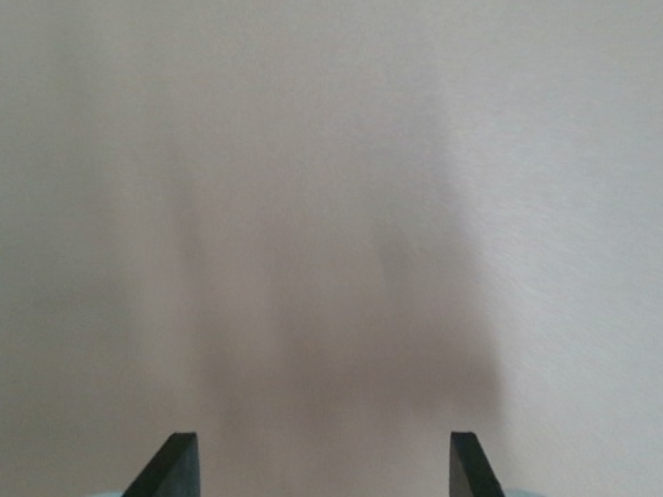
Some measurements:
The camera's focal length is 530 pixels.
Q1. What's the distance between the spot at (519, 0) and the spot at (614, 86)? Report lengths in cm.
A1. 4.8

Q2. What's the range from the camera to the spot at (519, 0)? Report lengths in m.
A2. 0.195

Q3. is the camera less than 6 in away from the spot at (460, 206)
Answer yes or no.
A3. no

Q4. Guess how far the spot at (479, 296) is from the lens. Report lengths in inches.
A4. 7.8

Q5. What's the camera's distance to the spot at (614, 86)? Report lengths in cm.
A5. 19.0

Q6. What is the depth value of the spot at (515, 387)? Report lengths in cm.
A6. 19.7

